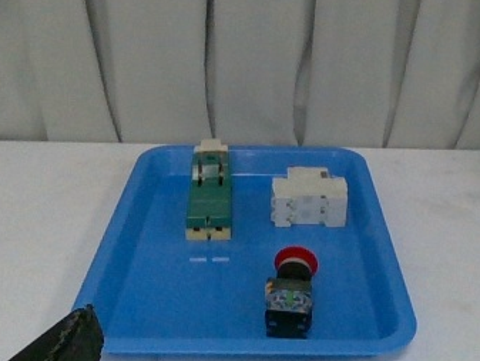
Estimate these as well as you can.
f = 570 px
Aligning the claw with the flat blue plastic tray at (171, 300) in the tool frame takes 9 centimeters to the left and 25 centimeters down.
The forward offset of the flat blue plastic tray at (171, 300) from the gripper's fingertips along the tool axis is 30 centimeters.
